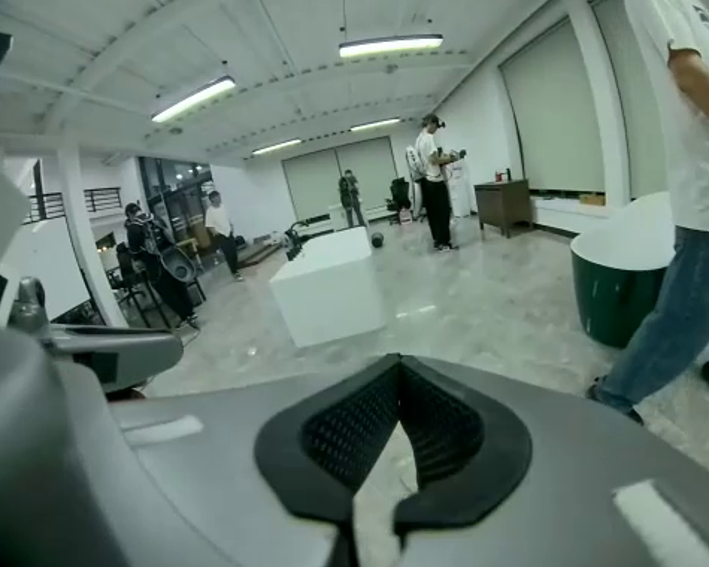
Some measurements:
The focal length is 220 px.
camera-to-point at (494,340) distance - 1.17 m
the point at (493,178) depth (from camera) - 3.11 m
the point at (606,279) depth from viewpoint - 0.60 m
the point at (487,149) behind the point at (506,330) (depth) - 1.77 m
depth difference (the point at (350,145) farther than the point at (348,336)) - 2.83 m
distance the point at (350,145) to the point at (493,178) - 3.22 m
